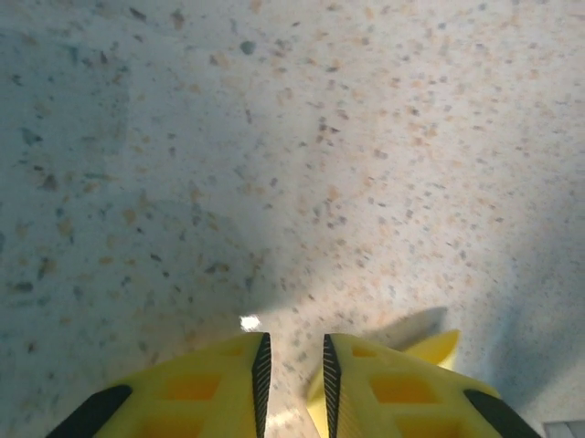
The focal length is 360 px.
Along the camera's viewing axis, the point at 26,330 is 69 mm out.
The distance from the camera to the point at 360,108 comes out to 100 mm.
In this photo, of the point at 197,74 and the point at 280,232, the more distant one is the point at 280,232.
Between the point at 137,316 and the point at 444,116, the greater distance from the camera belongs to the point at 444,116.
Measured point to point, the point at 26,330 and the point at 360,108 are 94 mm apart.
